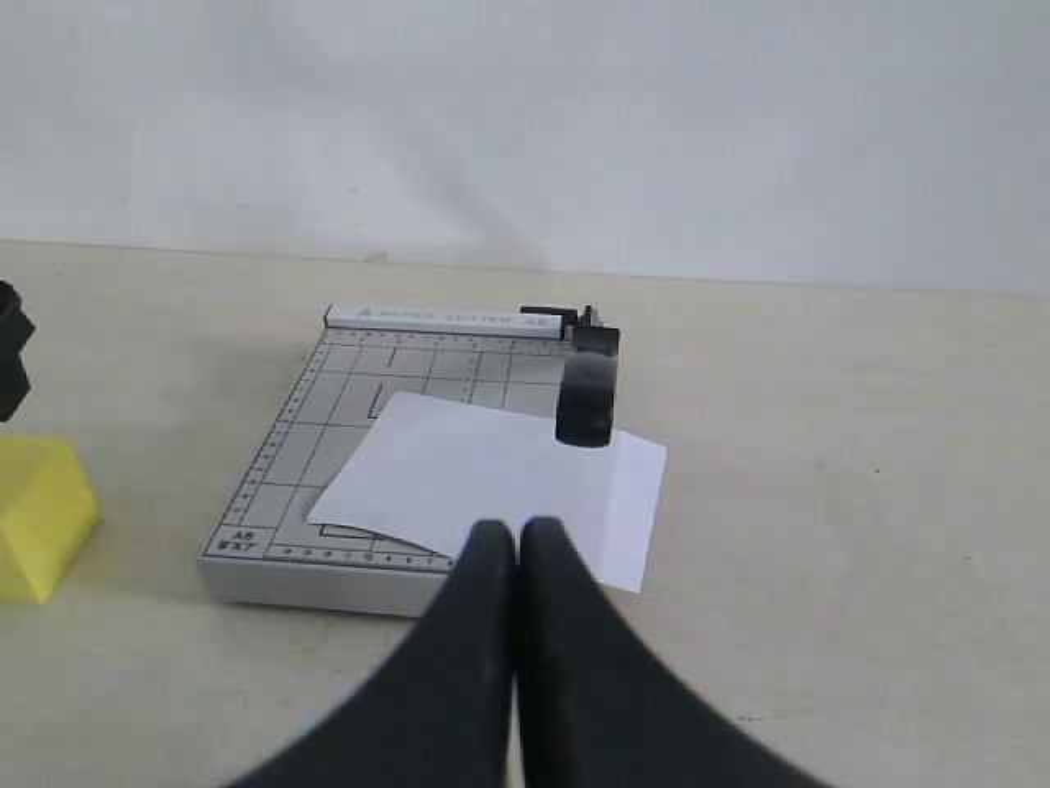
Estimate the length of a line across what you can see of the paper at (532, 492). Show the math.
Real size ≈ 17.1 cm
Endpoints: (350, 458), (653, 515)
Apparent size = sqrt((653 - 350)^2 + (515 - 458)^2) = 308 px
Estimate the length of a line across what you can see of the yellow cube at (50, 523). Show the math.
Real size ≈ 8.1 cm
Endpoints: (50, 439), (50, 595)
Apparent size = 595 - 439 = 156 px
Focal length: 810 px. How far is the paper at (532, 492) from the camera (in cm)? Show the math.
Distance = focal length * real size / apparent size = 810 * 17.1 / 308 = 45.0 cm
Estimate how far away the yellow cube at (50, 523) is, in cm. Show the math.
Distance = focal length * real size / apparent size = 810 * 8.1 / 156 = 42.1 cm
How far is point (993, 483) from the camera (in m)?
0.489
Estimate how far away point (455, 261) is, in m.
0.713
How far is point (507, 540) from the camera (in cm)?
10.8
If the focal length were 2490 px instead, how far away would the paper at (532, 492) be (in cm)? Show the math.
Distance = focal length * real size / apparent size = 2490 * 17.1 / 308 = 138.2 cm
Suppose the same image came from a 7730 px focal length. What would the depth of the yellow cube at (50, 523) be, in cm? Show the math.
Distance = focal length * real size / apparent size = 7730 * 8.1 / 156 = 401.4 cm
